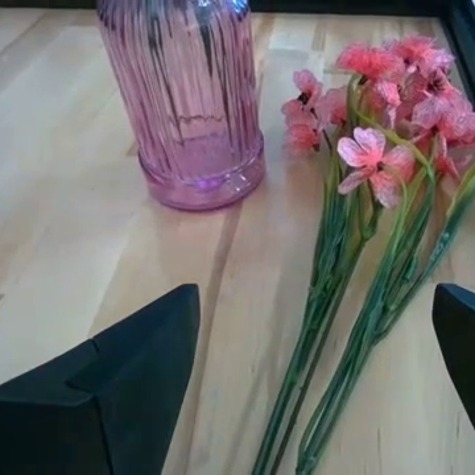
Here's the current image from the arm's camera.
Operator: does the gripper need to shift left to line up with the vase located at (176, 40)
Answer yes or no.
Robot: Yes.
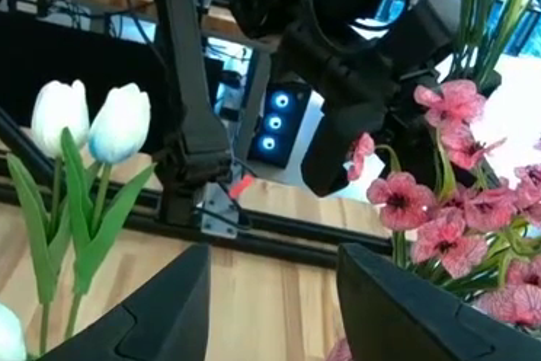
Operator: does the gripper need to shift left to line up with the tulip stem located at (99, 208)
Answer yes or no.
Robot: Yes.
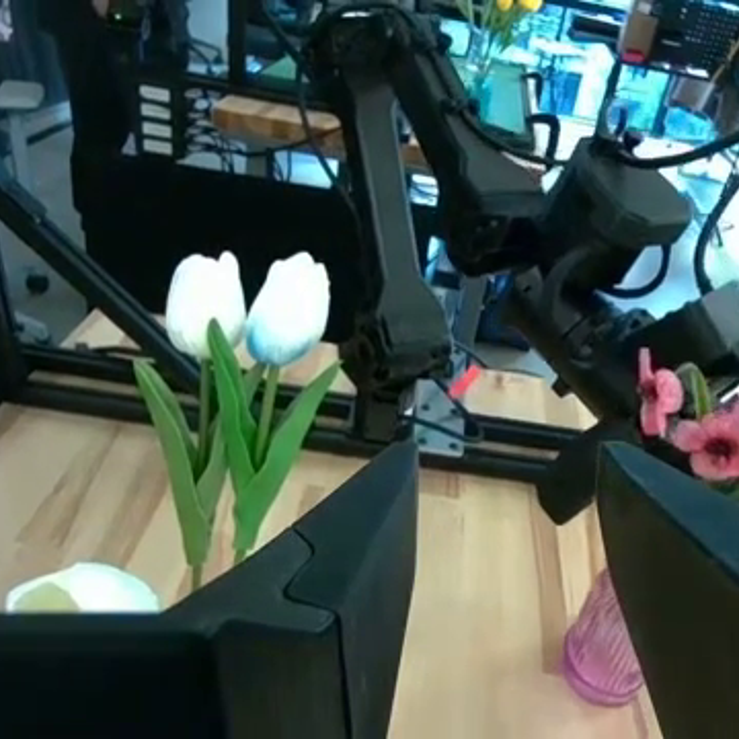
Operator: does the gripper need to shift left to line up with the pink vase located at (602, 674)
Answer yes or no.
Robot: No.
